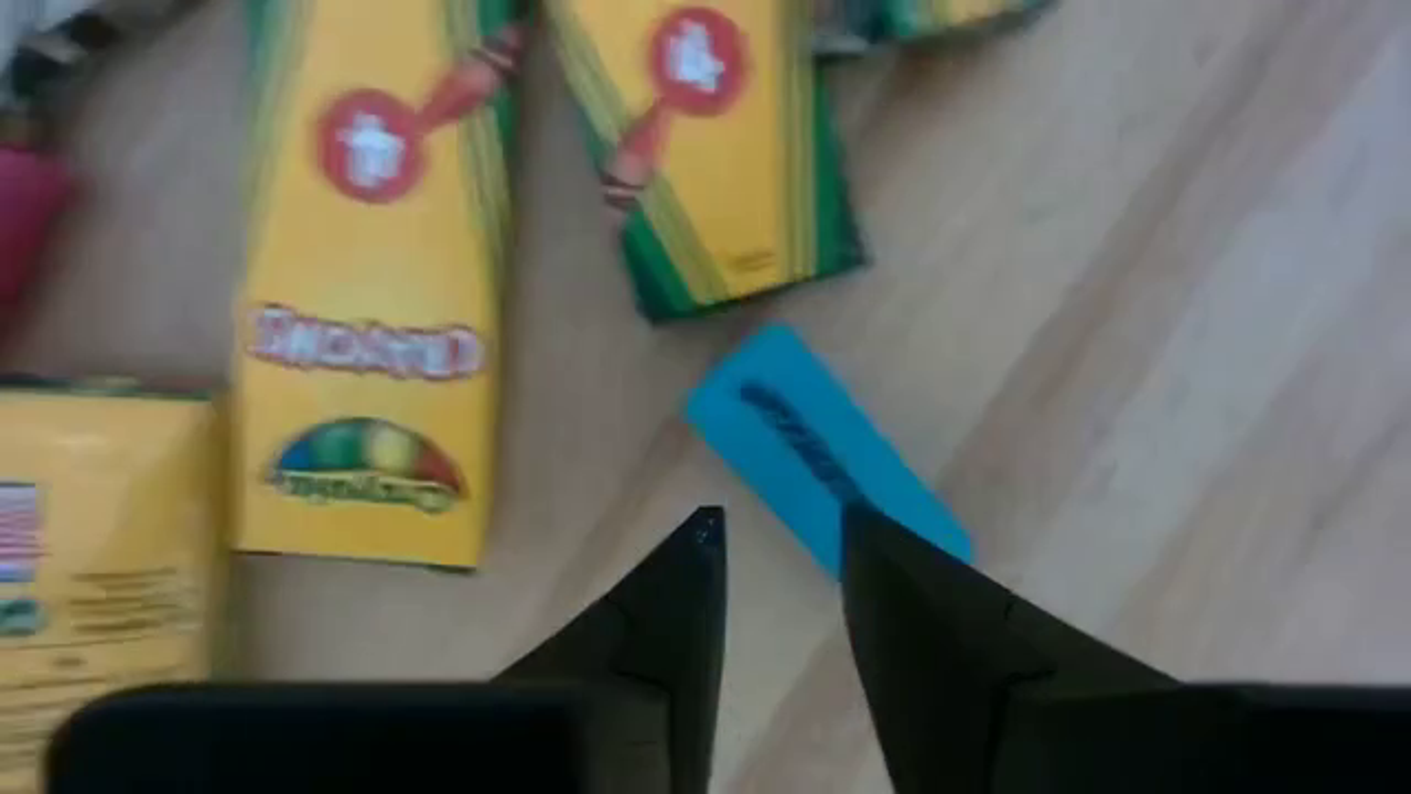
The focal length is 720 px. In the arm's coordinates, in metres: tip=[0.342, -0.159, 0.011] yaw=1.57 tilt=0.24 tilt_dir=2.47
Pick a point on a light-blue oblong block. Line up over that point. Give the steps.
Light-blue oblong block: at (827, 453)
Spot straight below the gripper: (756, 500)
Error right in the image: about 0.012 m
Error up in the image: about 0.008 m
Image right, in the arm's axes = (cos(yaw), sin(yaw)) = (cos(1.57), sin(1.57)) = (0.001, 1.000)
Image up, in the arm's axes = (-sin(yaw), cos(yaw)) = (-1.000, 0.001)
Move = error right * image right + error up * image up = 0.012 * (0.001, 1.000) + 0.008 * (-1.000, 0.001) = (-0.008, 0.012) m
Goal = tip + move = (0.342, -0.159) + (-0.008, 0.012) = (0.334, -0.147) m
Length of the move = sqrt((-0.008)^2 + 0.012^2) = 0.014 m
Lined up before moving (within 0.02 m)? 0.014 < 0.02, so yes
